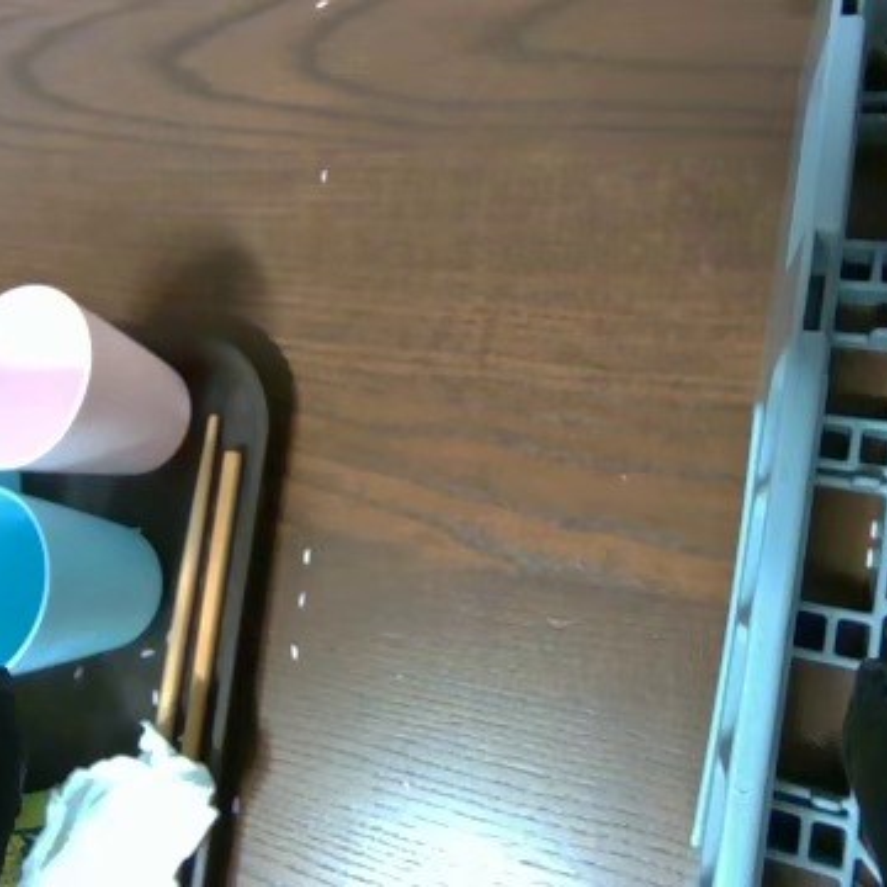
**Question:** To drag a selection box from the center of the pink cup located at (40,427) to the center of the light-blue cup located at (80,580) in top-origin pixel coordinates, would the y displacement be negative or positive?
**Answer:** Positive.

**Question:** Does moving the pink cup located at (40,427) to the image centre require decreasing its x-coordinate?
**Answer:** No.

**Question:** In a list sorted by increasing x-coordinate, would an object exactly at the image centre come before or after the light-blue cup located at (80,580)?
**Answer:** After.

